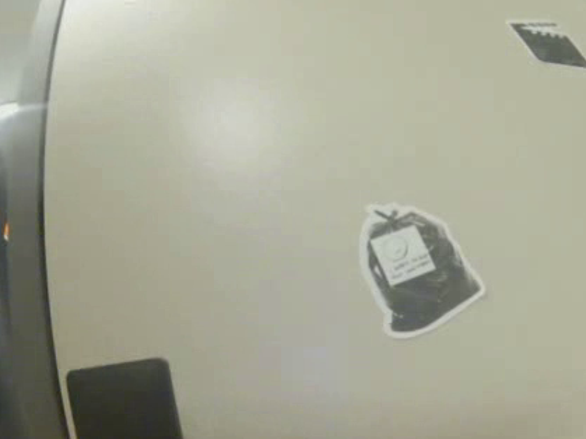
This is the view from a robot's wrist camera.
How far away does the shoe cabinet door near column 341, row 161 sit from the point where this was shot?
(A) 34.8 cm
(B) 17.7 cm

B

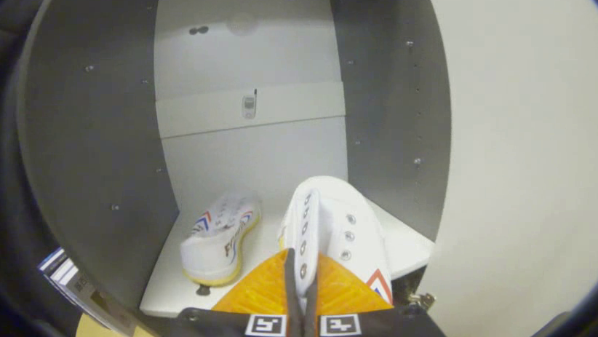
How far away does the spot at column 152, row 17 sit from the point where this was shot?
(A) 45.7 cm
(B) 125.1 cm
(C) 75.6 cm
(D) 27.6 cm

D

